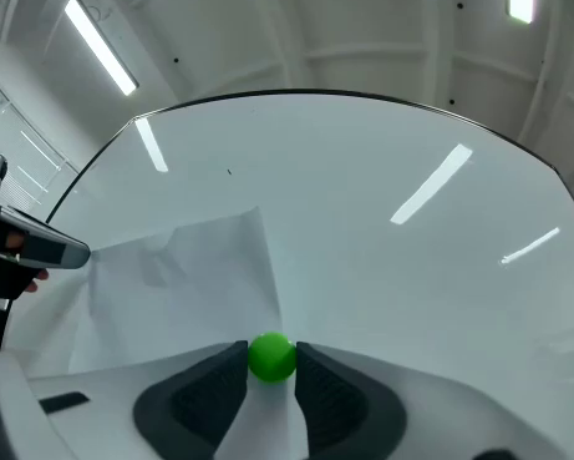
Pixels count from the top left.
In this picture, how far from the camera is the magnet at column 272, row 358? Roughly is fine. ~10 centimetres.
In this picture, how far from the camera is point column 385, row 171? Roughly is fine. ~19 centimetres.
In this picture, how far from the camera is point column 284, row 354? Roughly is fine. ~10 centimetres.
In this picture, how far from the camera is point column 244, row 369? Roughly is fine. ~9 centimetres.
In this picture, how far from the camera is point column 255, row 403? Roughly is fine. ~9 centimetres.
In this picture, how far from the camera is point column 395, row 226? Roughly is fine. ~15 centimetres.
